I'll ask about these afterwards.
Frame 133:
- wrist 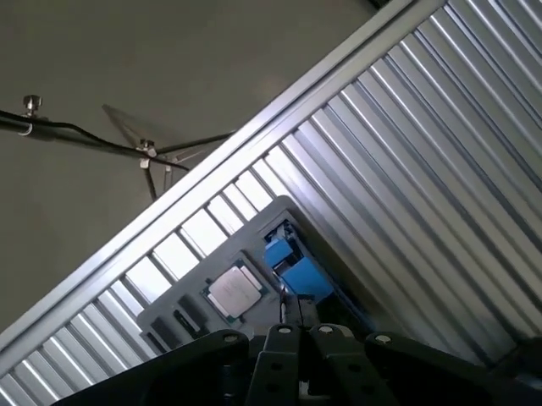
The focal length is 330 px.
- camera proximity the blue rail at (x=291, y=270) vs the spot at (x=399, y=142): the blue rail at (x=291, y=270)
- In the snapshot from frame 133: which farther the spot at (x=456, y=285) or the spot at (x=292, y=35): the spot at (x=292, y=35)
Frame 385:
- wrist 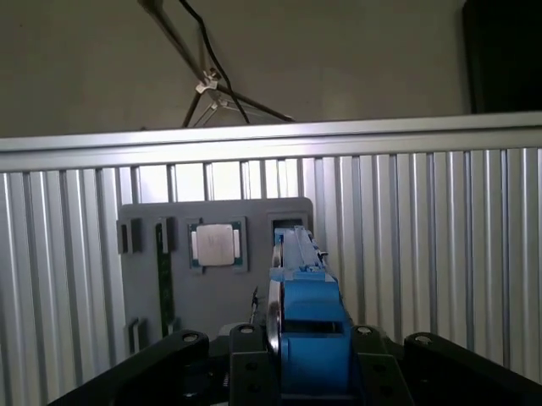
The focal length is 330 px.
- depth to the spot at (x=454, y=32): 113.5 centimetres
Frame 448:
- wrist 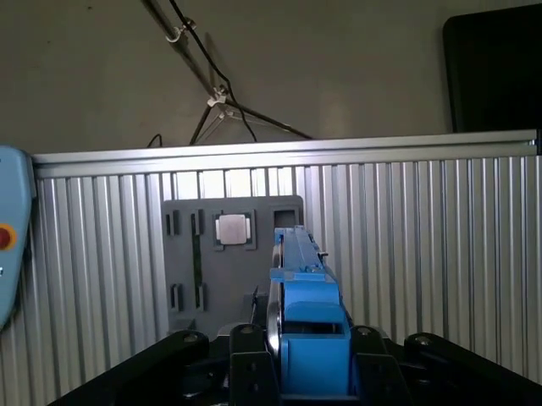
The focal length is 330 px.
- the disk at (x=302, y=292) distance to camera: 10.8 centimetres
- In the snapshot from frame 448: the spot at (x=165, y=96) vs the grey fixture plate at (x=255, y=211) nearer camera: the grey fixture plate at (x=255, y=211)
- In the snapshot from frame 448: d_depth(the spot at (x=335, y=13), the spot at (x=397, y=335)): 76.5 centimetres
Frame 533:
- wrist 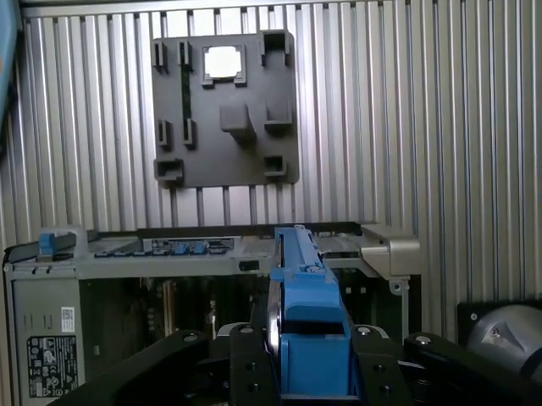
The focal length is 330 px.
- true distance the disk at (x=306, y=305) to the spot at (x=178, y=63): 44.4 centimetres
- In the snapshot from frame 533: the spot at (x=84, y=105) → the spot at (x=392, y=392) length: 55.0 centimetres
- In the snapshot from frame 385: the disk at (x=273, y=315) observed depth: 10.8 centimetres
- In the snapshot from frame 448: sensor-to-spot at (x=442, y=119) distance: 126.9 centimetres
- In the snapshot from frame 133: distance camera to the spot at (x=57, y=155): 109.4 centimetres
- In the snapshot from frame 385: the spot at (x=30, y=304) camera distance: 36.4 centimetres
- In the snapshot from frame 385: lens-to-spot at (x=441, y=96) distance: 113.3 centimetres
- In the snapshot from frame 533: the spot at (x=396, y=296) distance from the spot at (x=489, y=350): 23.6 centimetres
